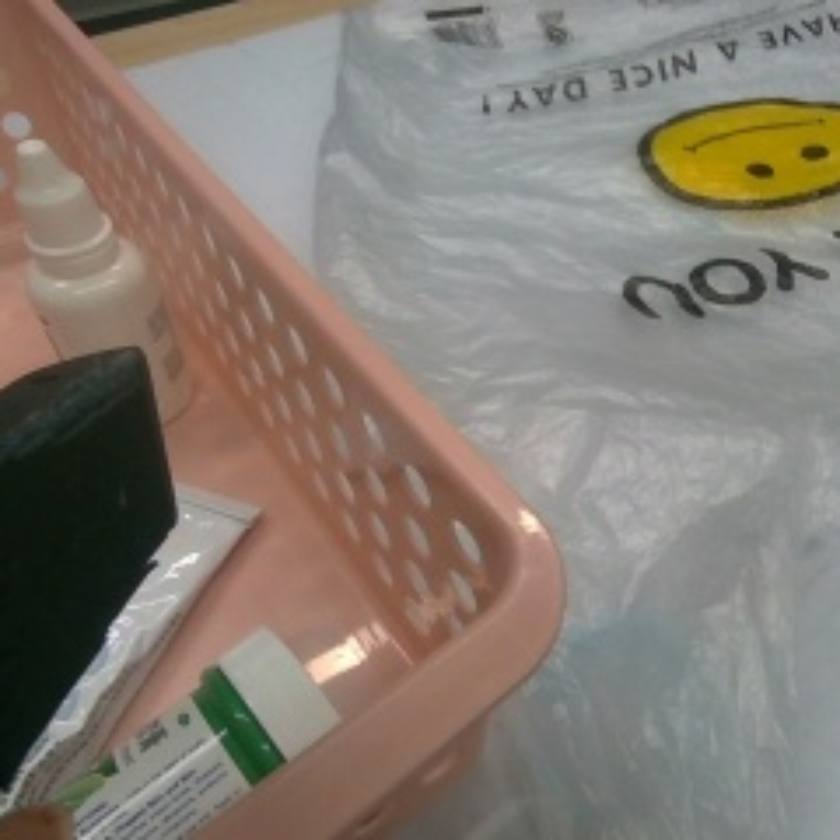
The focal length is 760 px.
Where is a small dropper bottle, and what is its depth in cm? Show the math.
Location: (92, 278)
Opposite edges: (35, 310), (144, 255)
Size in the image = sqrt((144 - 35)**2 + (310 - 255)**2) = 122 px
Real size ~ 3.0 cm
Depth = focal length * real size / size in the image = 760 * 3.0 / 122 = 18.7 cm
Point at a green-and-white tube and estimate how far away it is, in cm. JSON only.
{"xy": [204, 736], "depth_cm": 13.4}
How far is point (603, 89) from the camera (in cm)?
37.6
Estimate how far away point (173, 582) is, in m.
0.186
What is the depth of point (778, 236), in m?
0.302
